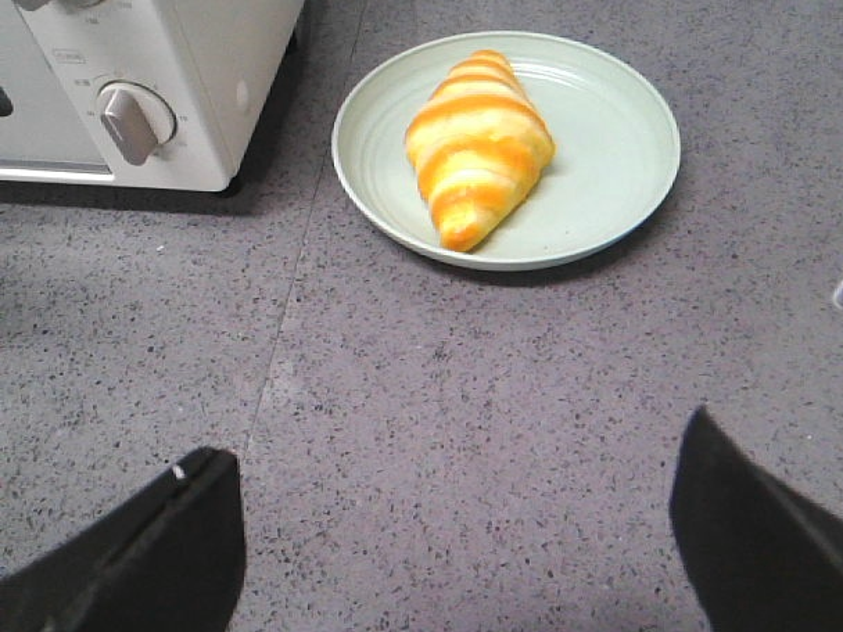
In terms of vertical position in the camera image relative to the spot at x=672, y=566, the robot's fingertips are further up.
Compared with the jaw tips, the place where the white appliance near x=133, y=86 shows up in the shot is higher.
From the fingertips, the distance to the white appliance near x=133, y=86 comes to 27.8 centimeters.
